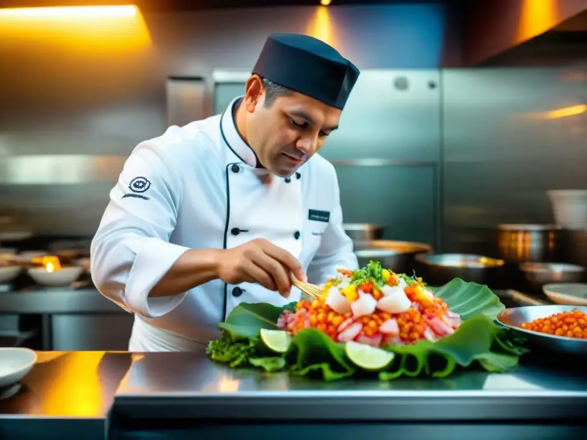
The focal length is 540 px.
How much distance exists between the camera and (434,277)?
9.66 ft

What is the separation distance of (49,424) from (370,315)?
0.69m

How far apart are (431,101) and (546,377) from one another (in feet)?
9.77

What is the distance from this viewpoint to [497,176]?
3920 millimetres

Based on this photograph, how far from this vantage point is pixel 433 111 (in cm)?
390

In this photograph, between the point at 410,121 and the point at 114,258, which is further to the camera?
the point at 410,121

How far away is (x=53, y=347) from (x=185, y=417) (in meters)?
2.83

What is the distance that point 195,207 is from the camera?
6.26 feet

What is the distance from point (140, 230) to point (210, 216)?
37 centimetres

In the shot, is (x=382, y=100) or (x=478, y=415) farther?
(x=382, y=100)

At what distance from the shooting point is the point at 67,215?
13.8 feet

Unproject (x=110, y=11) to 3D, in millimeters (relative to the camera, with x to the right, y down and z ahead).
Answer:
(-1417, -1622, 4207)

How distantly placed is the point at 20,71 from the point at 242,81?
184 cm

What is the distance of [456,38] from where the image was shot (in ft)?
13.5

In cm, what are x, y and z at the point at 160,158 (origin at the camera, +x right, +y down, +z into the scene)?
(-45, -21, 184)

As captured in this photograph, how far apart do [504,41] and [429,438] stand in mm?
2912

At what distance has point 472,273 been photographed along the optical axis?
2.89m

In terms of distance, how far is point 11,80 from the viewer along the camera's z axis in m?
4.24

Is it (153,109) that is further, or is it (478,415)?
(153,109)

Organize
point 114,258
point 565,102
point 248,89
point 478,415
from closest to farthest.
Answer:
point 478,415 → point 114,258 → point 248,89 → point 565,102

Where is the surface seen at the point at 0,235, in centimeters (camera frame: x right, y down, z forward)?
(-227, 12, 420)

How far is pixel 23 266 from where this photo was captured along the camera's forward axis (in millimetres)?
4016

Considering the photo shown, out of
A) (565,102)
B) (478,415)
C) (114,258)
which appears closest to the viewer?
(478,415)
